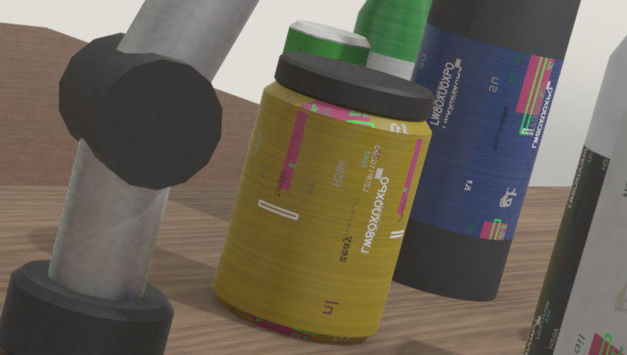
Looking at the jar at <324, 199> and the spot at pixel <200, 118>, what sits nearer the lens is the spot at pixel <200, 118>.
Going straight from the jar at <324, 199> to the spot at pixel <200, 118> covers 0.16 m.
The actual distance between the spot at pixel <429, 163> and the spot at pixel <215, 235> is close to 0.14 m.
Out of the spot at pixel <396, 291> and the spot at pixel <60, 315>, closest to the camera is the spot at pixel <60, 315>.
The actual distance between the spot at pixel <396, 291> and the spot at pixel <294, 36> is close to 0.17 m.
From the viewpoint of this photo, the spot at pixel <215, 235> is 1.08 m away.
The distance from the camera to the spot at pixel <481, 298> is 1.09 m.
